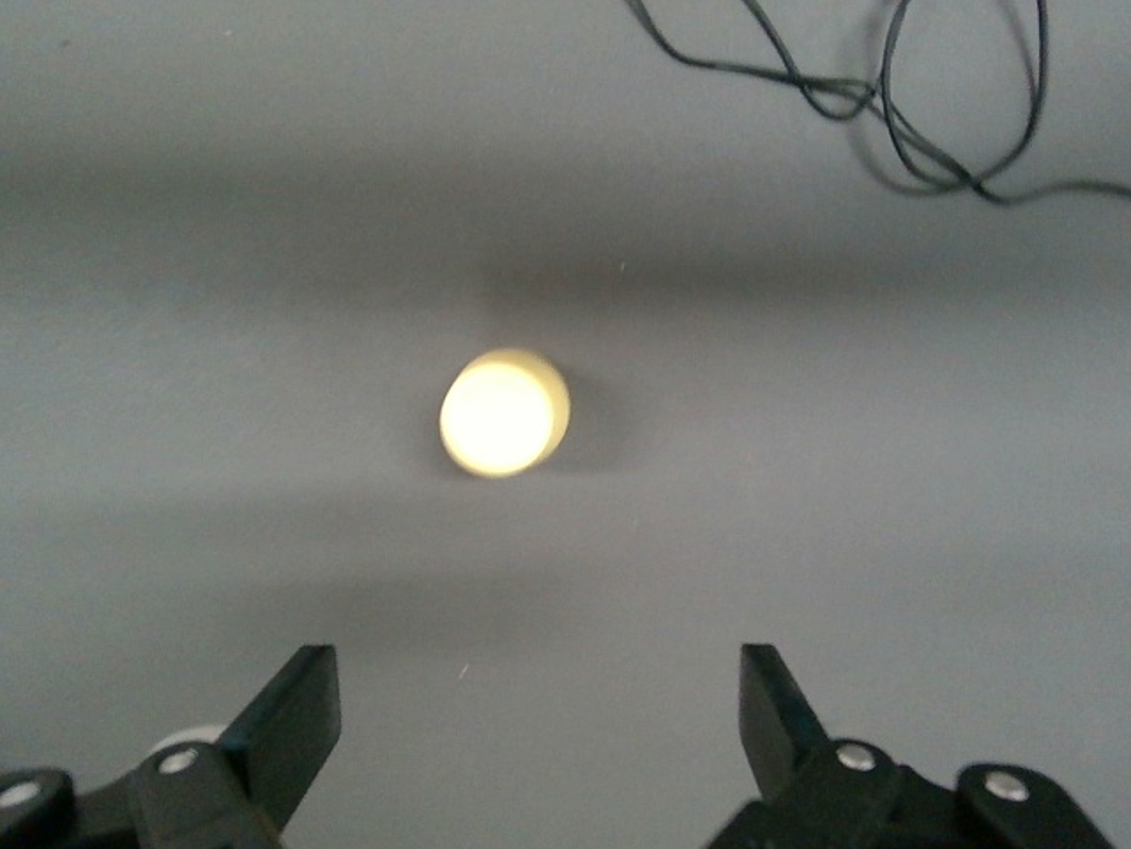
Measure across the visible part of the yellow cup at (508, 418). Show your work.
Physical size ≈ 6.4 cm
Endpoints: (461, 371), (547, 457)
Apparent size = √((547 − 461)² + (457 − 371)²) = 122 px
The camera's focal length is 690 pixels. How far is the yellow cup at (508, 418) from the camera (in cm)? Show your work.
Depth = focal length × physical size / apparent size = 690 × 6.4 / 122 = 36.2 cm
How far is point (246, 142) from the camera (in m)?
0.421
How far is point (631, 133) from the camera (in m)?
0.427
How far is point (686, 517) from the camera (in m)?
0.450
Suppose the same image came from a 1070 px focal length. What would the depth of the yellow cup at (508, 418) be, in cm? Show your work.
Depth = focal length × physical size / apparent size = 1070 × 6.4 / 122 = 56.1 cm
